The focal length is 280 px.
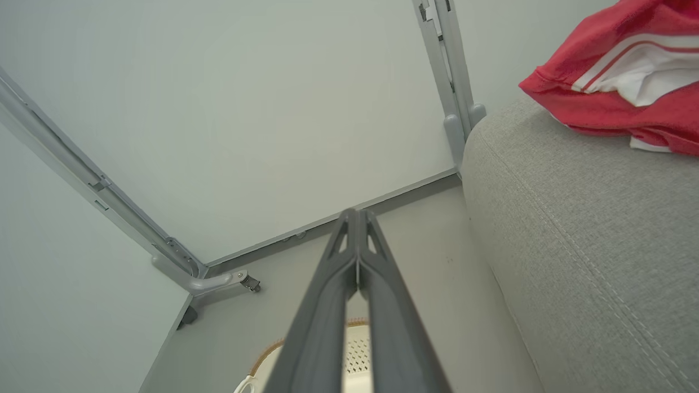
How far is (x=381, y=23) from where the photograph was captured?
0.60m

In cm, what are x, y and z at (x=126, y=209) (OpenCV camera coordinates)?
(-67.3, 4.0, 81.4)

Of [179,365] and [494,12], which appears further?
[179,365]

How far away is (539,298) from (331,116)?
0.59 metres

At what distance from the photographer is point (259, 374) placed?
18.93 inches

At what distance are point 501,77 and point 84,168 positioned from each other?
44.71 inches

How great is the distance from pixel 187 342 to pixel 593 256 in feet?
3.35

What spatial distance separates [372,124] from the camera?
0.73 metres

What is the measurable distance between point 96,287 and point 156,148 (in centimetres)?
37.8

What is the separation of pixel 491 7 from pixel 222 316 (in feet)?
3.60

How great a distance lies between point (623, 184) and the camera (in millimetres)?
226

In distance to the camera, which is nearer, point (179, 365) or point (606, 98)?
point (606, 98)

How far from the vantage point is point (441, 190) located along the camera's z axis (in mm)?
856

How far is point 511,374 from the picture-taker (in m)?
0.44

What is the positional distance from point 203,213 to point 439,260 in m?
0.72

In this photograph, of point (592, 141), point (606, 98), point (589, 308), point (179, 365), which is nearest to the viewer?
point (589, 308)

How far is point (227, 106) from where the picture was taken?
69.1 centimetres

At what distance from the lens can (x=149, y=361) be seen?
0.69 m

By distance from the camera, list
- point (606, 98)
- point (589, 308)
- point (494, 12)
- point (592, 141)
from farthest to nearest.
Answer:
point (494, 12), point (592, 141), point (606, 98), point (589, 308)

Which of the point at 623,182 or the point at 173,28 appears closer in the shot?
the point at 623,182

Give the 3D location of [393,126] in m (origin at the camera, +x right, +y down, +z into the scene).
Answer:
(0.118, -0.185, 0.729)

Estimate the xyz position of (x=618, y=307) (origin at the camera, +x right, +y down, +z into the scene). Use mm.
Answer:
(190, 79, 188)

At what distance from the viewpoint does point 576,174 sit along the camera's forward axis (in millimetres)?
263
